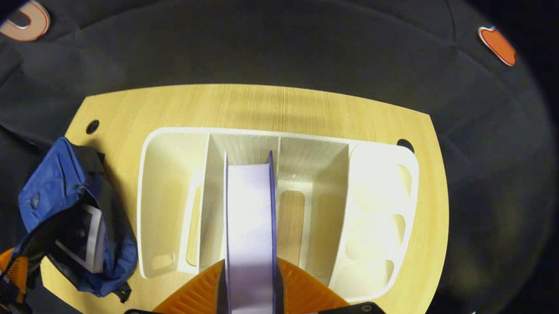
Depth of the spot at pixel x=206, y=286 from the viewer, in millimetres?

I'd estimate 92 mm.

The spot at pixel x=126, y=165 and the spot at pixel x=388, y=115: which one is nearer to the camera?

The spot at pixel x=126, y=165 sits closer.

From where this photo was taken, how far away is the spot at pixel x=257, y=85, in millimetres?

The depth is 485 mm.

What depth would a depth sensor at the camera report for the spot at pixel x=280, y=194, in millimetres?

That's 382 mm.

Of the spot at pixel x=202, y=288 and the spot at pixel x=395, y=248, is the latter farther from the camera?

yes

